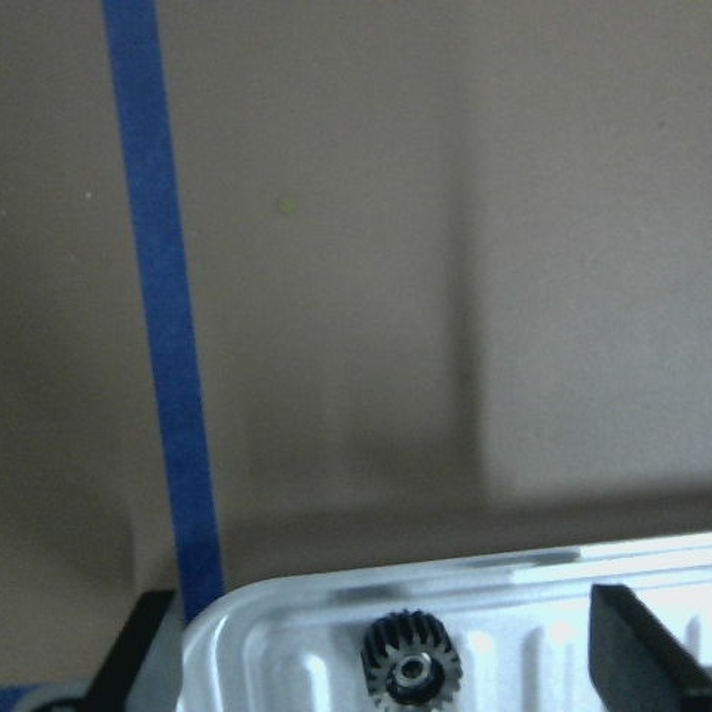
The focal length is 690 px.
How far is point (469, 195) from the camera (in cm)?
14.3
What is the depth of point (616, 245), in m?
0.147
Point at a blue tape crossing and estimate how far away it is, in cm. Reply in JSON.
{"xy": [134, 45], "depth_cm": 13.3}
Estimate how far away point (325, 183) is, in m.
0.141
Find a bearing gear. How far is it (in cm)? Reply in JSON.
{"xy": [410, 656], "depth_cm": 15.3}
